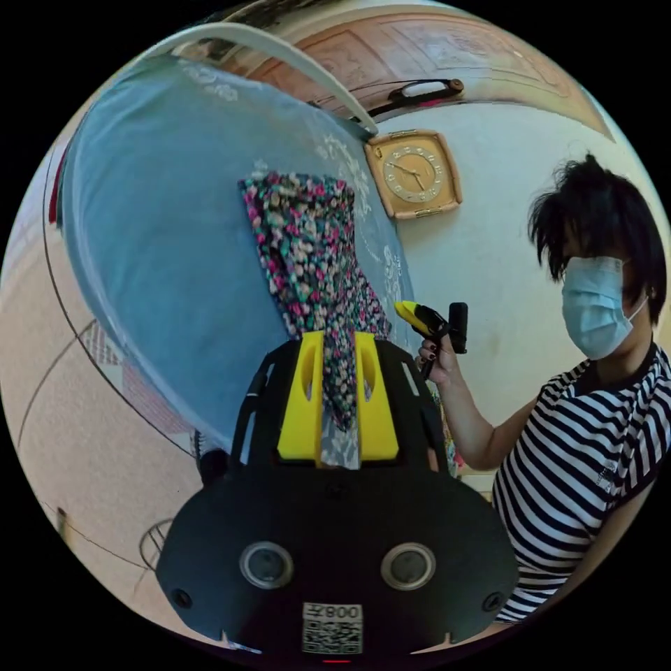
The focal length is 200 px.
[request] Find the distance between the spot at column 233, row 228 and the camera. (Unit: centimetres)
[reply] 17.5 centimetres
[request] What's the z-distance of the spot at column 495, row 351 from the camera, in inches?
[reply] 53.0 inches
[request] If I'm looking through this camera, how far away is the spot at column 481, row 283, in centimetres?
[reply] 110.1 centimetres
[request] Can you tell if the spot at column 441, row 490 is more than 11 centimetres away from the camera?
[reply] No
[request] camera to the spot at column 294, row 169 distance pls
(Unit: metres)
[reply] 0.279 metres
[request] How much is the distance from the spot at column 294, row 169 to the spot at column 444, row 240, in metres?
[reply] 1.125 metres
